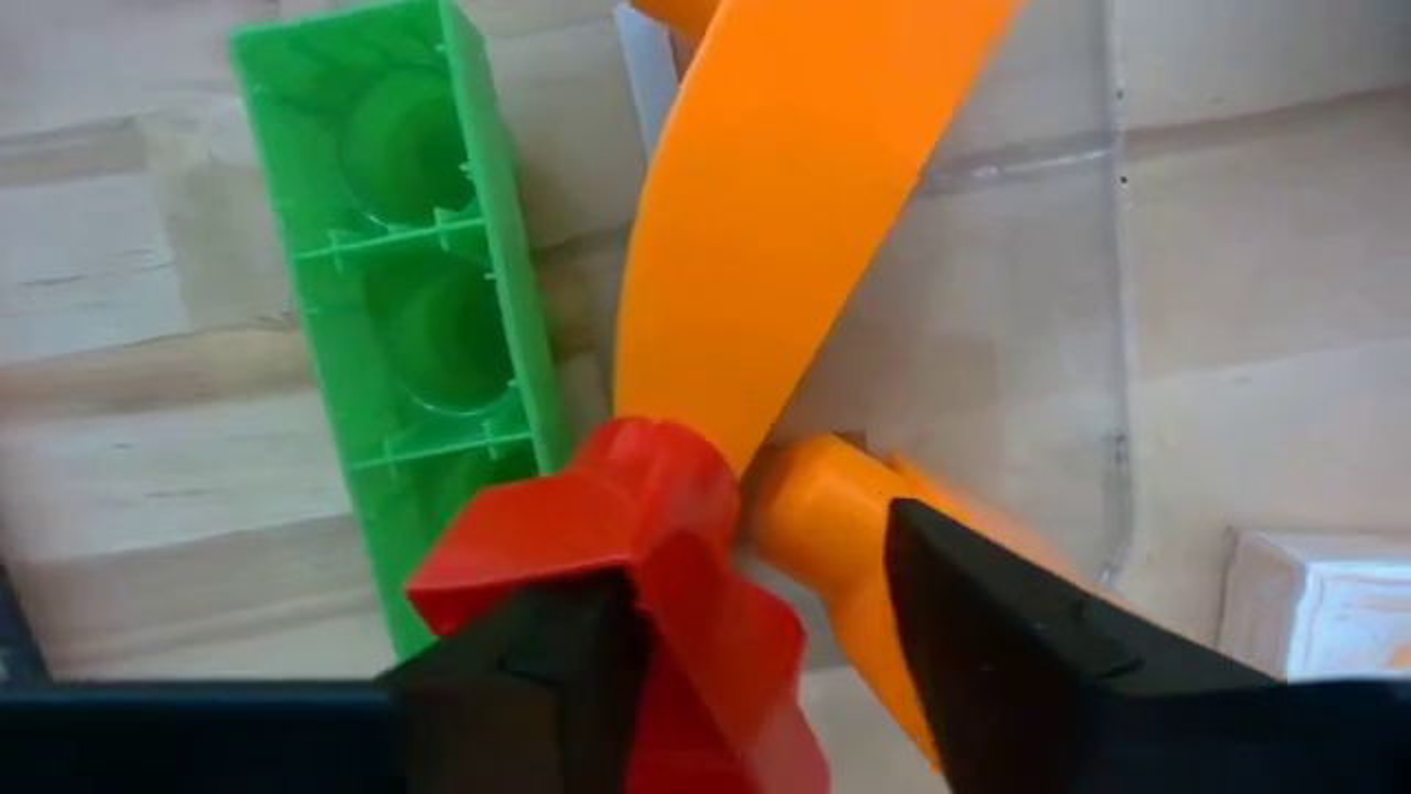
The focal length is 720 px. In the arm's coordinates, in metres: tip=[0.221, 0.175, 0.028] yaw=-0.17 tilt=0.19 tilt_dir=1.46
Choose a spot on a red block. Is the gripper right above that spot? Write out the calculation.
Red block: at (642, 583)
Going straight down, the gripper lands at: (770, 497)
Offset right in the picture ≈ -0.017 m
Offset up in the picture ≈ 0.004 m
Picture right, in the arm's axes = (cos(yaw), sin(yaw)) = (cos(-0.17), sin(-0.17)) = (0.986, -0.169)
Picture up, in the arm's axes = (-sin(yaw), cos(yaw)) = (0.169, 0.986)
Move = offset right × picture right + offset up × picture up = -0.017 × (0.986, -0.169) + 0.004 × (0.169, 0.986) = (-0.016, 0.007) m
Target = tip + move = (0.221, 0.175) + (-0.016, 0.007) = (0.205, 0.182) m
Distance to move = √((-0.016)² + 0.007²) = 0.017 m
Lined up (within 0.02 m)? 0.017 < 0.02, so yes
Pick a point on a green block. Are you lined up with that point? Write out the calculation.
Green block: at (422, 331)
Going straight down, the gripper lands at: (770, 497)
Offset right in the picture ≈ -0.059 m
Offset up in the picture ≈ 0.029 m
Picture right, in the arm's axes = (cos(yaw), sin(yaw)) = (cos(-0.17), sin(-0.17)) = (0.986, -0.169)
Picture up, in the arm's axes = (-sin(yaw), cos(yaw)) = (0.169, 0.986)
Move = offset right × picture right + offset up × picture up = -0.059 × (0.986, -0.169) + 0.029 × (0.169, 0.986) = (-0.053, 0.039) m
Target = tip + move = (0.221, 0.175) + (-0.053, 0.039) = (0.168, 0.214) m
Distance to move = √((-0.053)² + 0.039²) = 0.066 m
Lined up (within 0.02 m)? 0.066 ≥ 0.02, so no
